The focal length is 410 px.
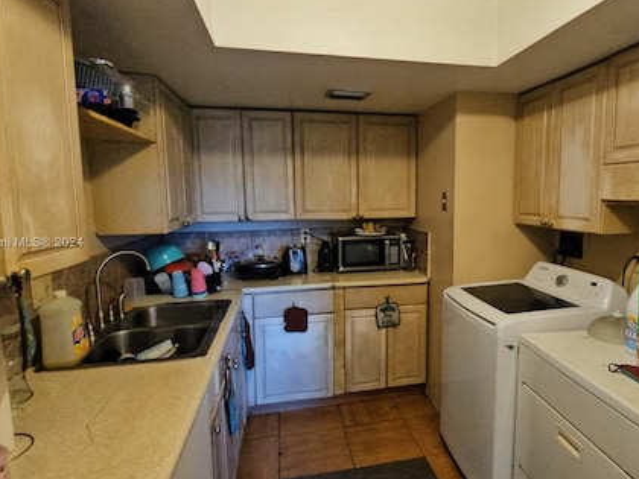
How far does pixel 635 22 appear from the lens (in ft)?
4.30

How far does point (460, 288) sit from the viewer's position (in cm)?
221

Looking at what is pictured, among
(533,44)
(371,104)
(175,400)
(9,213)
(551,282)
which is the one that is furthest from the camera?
(371,104)

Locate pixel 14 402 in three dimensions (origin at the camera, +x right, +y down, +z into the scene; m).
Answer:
(-0.85, 0.47, 1.30)

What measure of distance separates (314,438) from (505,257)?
1610 millimetres

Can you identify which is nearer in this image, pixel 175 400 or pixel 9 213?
pixel 9 213

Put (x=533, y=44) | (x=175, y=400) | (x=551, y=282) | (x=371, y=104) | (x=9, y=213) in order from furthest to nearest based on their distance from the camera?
(x=371, y=104), (x=551, y=282), (x=533, y=44), (x=175, y=400), (x=9, y=213)

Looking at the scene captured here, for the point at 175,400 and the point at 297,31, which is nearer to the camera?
the point at 175,400

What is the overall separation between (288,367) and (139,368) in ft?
4.47

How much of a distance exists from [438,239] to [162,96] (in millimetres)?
1765

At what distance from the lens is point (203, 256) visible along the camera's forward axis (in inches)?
122

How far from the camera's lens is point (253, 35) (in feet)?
5.49

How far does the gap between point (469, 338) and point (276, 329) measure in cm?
128

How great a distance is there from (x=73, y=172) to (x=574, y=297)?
205 centimetres

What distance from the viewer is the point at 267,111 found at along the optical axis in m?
2.91

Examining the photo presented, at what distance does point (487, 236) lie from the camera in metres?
2.38

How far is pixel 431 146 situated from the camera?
2.69 meters

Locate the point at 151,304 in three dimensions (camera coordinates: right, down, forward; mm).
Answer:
(-878, 353, 2353)

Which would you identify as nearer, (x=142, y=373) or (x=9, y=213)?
(x=9, y=213)

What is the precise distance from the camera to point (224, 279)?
3042mm

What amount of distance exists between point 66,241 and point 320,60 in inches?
47.0

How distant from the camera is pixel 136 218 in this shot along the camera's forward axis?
85.4 inches

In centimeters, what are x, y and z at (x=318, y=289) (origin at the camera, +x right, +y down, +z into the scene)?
(1, 33, 273)
